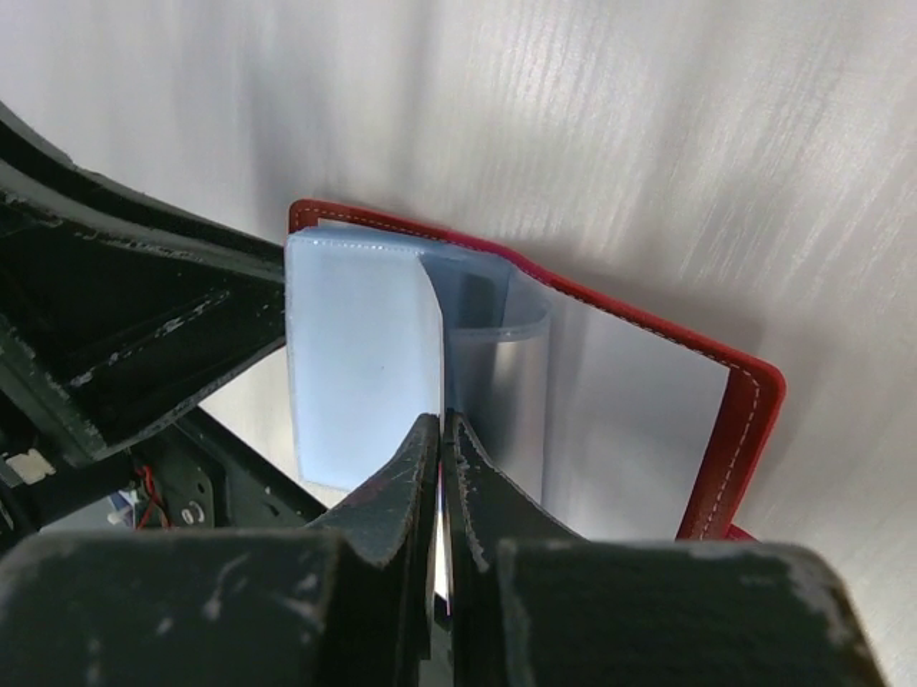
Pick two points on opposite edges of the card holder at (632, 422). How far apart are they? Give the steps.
Real size ≈ 14.1 cm
Edges: (288, 335), (768, 432)
Apparent size = √((768 − 288)² + (432 − 335)²) = 490 px
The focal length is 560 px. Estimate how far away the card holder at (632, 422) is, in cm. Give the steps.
Depth = focal length × real size / apparent size = 560 × 14.1 / 490 = 16.1 cm
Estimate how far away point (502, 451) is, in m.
0.163
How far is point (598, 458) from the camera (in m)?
0.164
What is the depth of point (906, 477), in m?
0.121
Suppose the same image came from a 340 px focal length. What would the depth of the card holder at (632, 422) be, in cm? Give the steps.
Depth = focal length × real size / apparent size = 340 × 14.1 / 490 = 9.8 cm
